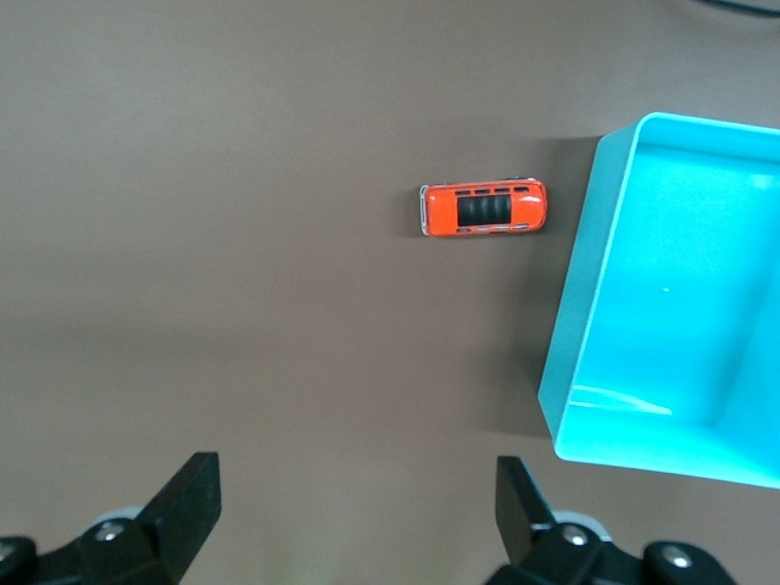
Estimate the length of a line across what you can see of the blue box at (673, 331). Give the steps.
Actual span ~ 32.1 cm
Edges: (655, 469), (702, 120)
Span in the image = sqrt((702 - 655)**2 + (469 - 120)**2) = 352 px
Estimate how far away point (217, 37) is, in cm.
45.3
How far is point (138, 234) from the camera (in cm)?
50.3
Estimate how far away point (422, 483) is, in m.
0.58
